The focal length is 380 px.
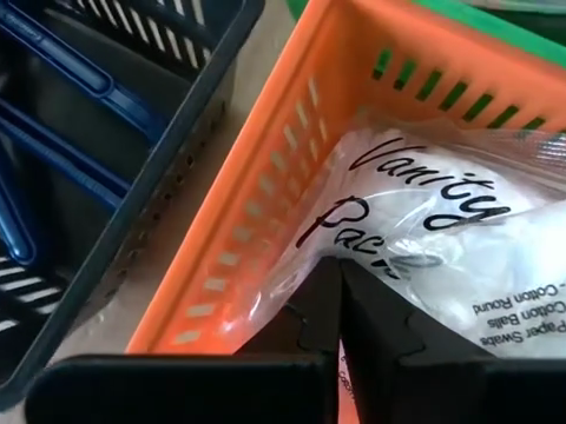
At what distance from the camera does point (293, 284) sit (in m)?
0.10

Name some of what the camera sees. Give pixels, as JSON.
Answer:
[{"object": "clear-wrapped white vanity pack", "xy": [487, 247]}]

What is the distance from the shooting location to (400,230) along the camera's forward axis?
95 millimetres

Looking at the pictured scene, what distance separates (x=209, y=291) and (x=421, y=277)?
0.05 m

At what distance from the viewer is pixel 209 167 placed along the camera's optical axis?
5.57 inches

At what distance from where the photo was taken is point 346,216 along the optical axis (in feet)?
0.33

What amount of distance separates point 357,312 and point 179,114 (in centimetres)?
6.1

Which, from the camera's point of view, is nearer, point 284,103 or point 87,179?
point 284,103

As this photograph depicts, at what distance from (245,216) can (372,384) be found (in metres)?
0.05

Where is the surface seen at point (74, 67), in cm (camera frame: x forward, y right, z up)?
(13.3, -7.0, 4.9)

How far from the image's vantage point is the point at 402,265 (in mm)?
94

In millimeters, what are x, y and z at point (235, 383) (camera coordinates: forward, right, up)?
(35, -4, -16)

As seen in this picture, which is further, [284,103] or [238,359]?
[284,103]

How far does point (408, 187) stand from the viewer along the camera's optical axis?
0.317 feet

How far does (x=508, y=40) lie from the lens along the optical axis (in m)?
0.08

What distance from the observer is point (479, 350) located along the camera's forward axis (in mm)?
60

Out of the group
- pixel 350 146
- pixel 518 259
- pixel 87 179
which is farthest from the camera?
pixel 87 179

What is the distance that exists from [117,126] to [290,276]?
0.09 meters
